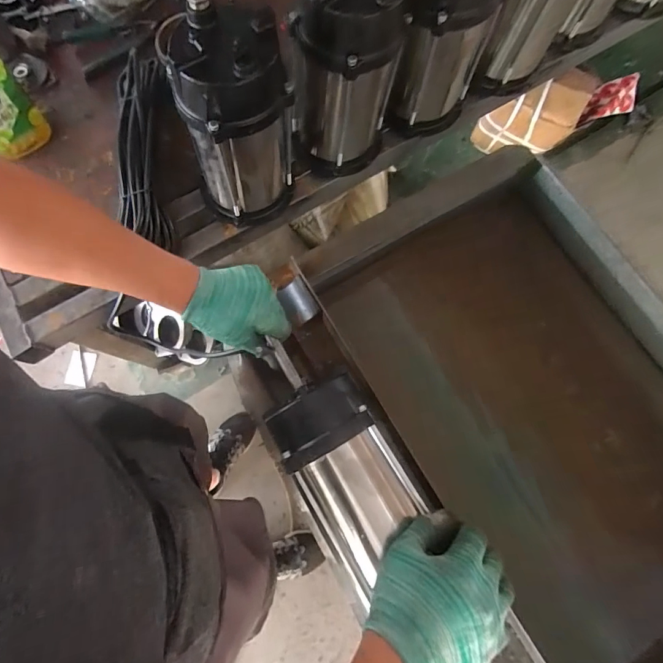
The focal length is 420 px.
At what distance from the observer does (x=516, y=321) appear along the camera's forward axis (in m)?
0.813

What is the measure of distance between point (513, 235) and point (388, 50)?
1.366ft

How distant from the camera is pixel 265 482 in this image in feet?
4.276

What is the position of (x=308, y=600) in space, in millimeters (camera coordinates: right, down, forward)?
(-75, 766, 1255)

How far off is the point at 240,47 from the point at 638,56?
2.081 m

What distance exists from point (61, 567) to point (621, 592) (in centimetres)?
76.5

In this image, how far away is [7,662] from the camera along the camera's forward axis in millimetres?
188

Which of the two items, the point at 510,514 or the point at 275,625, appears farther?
the point at 275,625

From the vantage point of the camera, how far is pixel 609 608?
672 mm

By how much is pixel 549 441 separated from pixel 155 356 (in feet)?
2.943

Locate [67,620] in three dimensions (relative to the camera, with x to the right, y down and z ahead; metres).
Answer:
(-0.146, 0.158, 0.229)

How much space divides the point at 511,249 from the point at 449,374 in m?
0.263

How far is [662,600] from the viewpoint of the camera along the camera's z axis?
66.2 cm

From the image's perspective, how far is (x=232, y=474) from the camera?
130.6 centimetres

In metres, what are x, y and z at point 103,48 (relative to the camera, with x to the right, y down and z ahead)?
(-0.405, -0.503, 0.669)

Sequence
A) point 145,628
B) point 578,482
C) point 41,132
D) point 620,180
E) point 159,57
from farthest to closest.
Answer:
point 620,180 → point 578,482 → point 159,57 → point 41,132 → point 145,628

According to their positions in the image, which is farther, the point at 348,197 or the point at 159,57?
the point at 348,197

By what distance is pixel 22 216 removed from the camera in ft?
1.047

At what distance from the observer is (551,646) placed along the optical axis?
25.90 inches

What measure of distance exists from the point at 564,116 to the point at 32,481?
168.3 cm

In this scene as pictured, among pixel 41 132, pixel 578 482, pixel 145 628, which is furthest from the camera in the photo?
pixel 578 482

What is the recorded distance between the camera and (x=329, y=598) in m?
1.260
